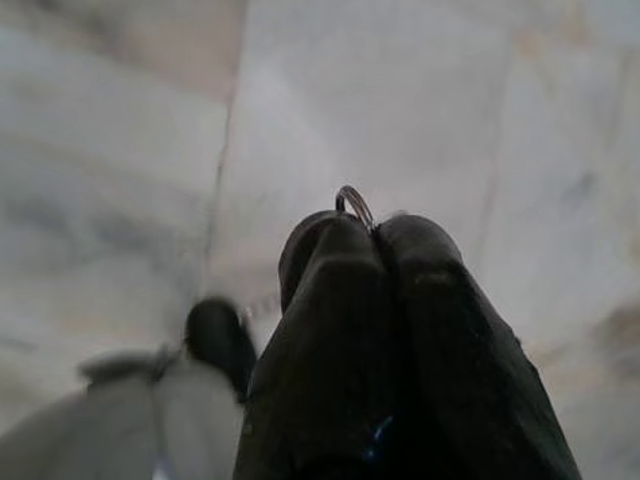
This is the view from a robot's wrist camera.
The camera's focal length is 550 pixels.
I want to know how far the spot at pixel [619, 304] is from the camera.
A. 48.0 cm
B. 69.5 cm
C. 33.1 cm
B. 69.5 cm
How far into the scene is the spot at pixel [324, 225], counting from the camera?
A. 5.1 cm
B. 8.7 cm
B. 8.7 cm
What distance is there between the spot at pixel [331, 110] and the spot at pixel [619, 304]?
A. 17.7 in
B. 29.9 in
A. 17.7 in
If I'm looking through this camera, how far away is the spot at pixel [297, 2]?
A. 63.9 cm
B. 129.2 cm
A. 63.9 cm
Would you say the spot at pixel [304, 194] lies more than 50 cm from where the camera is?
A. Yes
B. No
A. Yes
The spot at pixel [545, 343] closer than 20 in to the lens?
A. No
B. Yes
A. No
